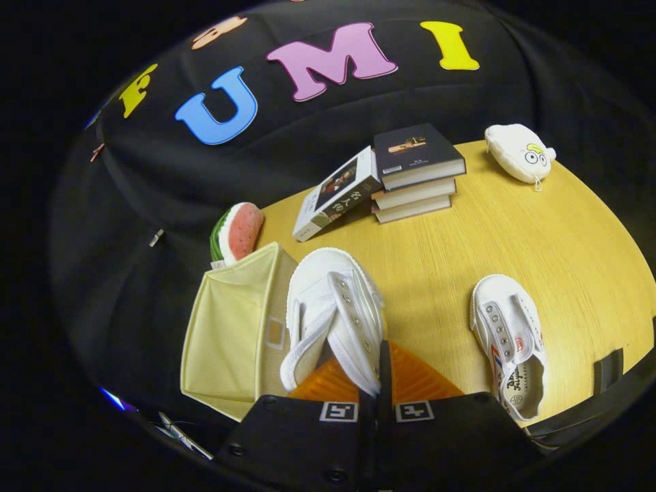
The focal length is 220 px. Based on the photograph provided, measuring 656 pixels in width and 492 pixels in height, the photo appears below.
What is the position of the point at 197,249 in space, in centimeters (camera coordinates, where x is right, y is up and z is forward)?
(-67.7, -0.9, 101.4)

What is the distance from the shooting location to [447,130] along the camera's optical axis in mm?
628

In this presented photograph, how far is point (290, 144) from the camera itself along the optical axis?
71.4cm

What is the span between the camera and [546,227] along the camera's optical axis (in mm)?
260

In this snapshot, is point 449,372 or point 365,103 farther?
point 365,103

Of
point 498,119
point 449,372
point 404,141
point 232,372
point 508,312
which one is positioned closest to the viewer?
point 508,312

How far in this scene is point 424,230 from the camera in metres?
0.409

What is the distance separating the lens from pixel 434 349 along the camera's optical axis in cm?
25.8

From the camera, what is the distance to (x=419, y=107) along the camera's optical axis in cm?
57.8

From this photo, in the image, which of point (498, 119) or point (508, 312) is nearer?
point (508, 312)

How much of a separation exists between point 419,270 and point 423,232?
0.325ft

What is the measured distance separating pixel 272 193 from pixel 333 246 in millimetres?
485

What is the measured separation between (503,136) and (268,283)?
22.25 inches

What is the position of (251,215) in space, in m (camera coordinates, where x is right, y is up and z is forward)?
(-0.249, 0.110, 0.685)

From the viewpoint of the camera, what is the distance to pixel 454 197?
0.427 metres

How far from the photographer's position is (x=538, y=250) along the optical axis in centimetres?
24.8

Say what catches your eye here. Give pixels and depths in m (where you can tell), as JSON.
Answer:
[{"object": "watermelon-slice toy", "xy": [237, 233], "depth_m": 0.617}, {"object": "white plush pouch", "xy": [519, 153], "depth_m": 0.300}, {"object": "cream fabric storage box", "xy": [227, 342], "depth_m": 0.353}, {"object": "lace-less sneaker", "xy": [336, 315]}]

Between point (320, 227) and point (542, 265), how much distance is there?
1.527 ft
